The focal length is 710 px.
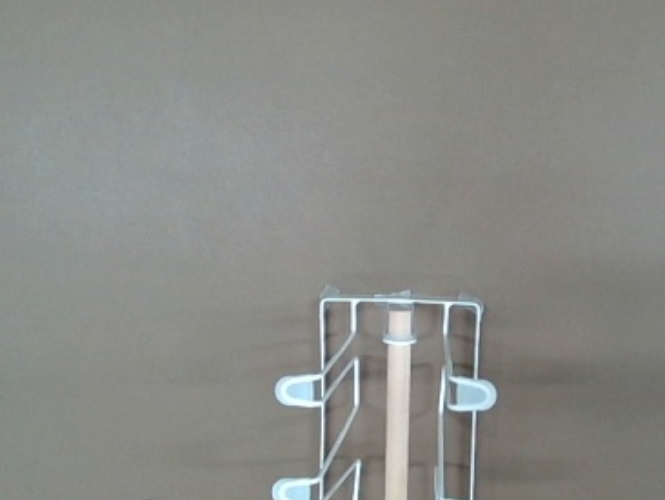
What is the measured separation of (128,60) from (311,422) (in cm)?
33.7

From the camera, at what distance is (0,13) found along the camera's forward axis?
616 mm

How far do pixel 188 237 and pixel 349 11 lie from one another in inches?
9.00

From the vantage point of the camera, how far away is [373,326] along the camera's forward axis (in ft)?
1.937

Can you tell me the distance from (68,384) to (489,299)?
1.202 feet

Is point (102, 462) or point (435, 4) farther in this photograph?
point (102, 462)

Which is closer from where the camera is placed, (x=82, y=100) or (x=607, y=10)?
(x=607, y=10)

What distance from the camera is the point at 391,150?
1.914 feet

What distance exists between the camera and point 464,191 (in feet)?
1.896

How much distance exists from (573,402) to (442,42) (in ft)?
1.047

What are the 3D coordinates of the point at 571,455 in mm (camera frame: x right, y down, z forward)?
(204, 176, 576)

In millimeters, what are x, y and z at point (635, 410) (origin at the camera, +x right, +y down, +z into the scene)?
(257, 136, 569)

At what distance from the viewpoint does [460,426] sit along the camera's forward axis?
0.586 m

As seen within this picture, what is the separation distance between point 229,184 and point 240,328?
0.120 m

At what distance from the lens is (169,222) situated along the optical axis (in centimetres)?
60.7

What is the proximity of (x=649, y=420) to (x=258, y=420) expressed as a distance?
33.3 cm

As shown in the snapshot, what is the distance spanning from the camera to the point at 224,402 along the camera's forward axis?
60.9cm

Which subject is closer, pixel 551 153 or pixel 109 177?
pixel 551 153

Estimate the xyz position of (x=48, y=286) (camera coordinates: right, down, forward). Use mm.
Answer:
(-238, 31, 621)

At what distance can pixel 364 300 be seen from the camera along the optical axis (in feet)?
1.932

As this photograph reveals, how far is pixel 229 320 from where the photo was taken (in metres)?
0.605
